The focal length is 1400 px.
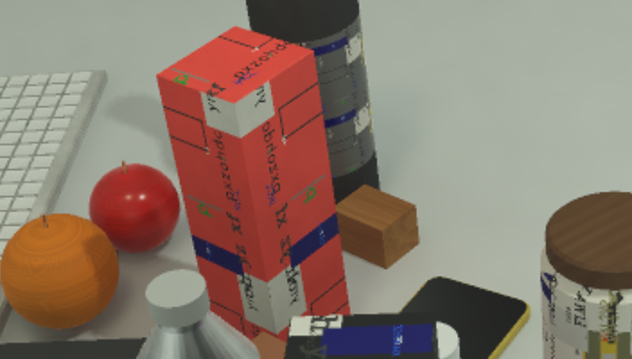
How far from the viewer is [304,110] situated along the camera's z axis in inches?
32.46

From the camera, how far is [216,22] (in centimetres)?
131.4

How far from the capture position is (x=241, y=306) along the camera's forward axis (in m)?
0.88

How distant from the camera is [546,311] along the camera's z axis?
2.442 ft

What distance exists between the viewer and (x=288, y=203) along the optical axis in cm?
83.9

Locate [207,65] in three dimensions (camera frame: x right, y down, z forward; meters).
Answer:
(-0.063, -0.066, 0.815)

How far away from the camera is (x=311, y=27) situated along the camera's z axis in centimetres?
93.5

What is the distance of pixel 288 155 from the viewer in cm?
82.5

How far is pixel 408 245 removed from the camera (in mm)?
980

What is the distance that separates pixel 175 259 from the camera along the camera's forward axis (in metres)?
1.01
